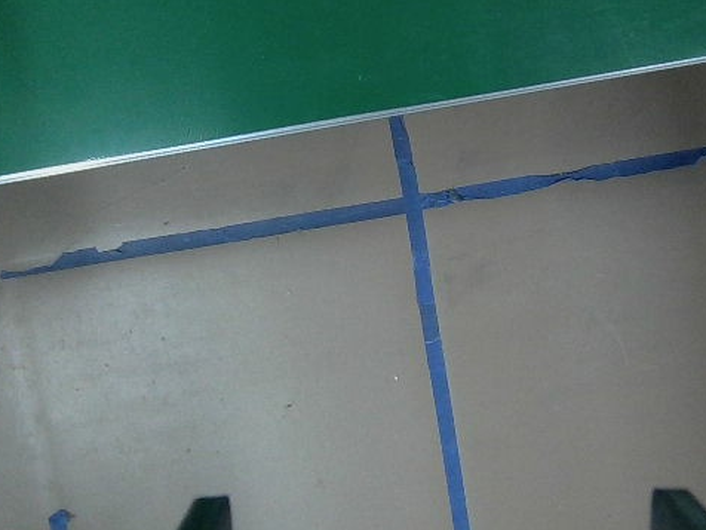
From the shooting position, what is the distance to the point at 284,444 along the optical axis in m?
0.435

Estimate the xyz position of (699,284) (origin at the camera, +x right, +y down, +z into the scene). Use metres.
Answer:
(0.215, 0.012, 0.419)

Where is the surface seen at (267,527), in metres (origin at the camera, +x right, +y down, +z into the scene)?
(-0.054, 0.166, 0.441)

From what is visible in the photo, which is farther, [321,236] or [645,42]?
[321,236]

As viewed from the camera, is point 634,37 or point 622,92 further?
point 622,92

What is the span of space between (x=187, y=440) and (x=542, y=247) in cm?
25.0

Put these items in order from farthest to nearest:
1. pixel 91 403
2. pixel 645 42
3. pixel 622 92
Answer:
pixel 91 403 > pixel 622 92 > pixel 645 42

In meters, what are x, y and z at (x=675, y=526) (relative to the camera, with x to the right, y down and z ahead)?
(0.062, 0.050, 0.130)

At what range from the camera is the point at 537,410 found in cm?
42.9

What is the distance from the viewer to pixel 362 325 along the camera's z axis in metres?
0.426

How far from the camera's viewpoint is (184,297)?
42.7 cm

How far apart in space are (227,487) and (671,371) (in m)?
0.288

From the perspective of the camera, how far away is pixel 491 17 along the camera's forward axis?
0.333m

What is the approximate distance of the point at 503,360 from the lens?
0.427 metres

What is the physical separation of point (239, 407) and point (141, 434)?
6.3 centimetres

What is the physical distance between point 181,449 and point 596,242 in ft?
0.943

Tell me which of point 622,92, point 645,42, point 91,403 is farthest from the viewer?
point 91,403

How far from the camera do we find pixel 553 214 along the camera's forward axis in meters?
0.416

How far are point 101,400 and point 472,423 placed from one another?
0.230m

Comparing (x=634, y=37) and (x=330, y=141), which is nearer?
(x=634, y=37)

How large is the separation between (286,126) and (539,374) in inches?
8.64

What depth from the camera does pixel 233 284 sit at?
0.425 metres

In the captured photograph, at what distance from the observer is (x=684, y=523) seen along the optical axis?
12.7 centimetres
